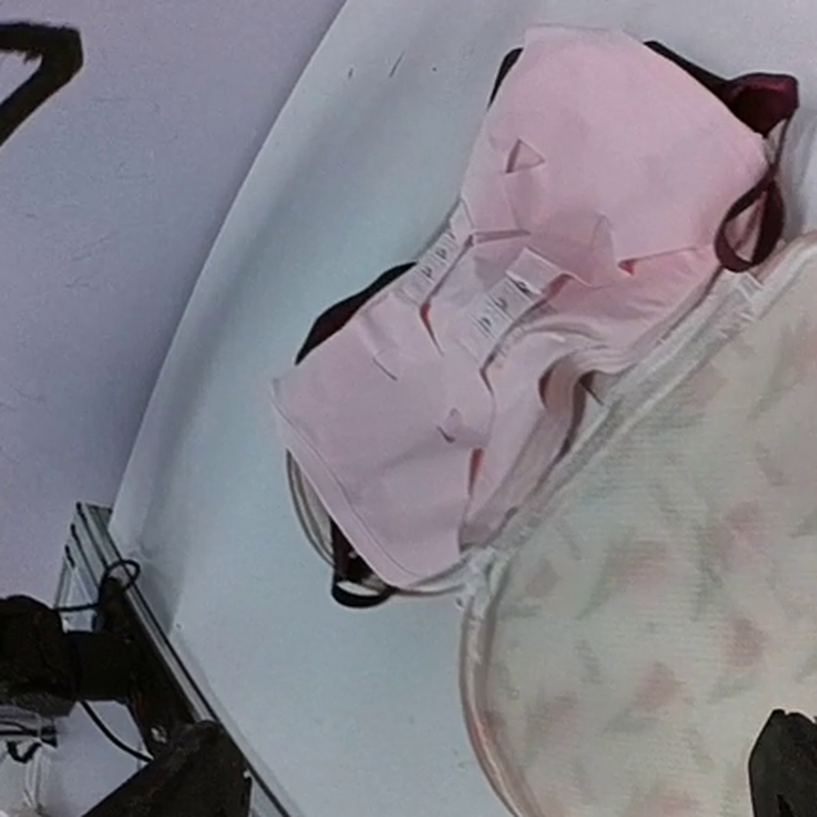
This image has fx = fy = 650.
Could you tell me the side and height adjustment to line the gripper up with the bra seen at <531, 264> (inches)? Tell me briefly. That's 0.5 inches right and 1.4 inches up.
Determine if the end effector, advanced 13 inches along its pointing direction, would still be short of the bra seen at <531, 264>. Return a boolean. False
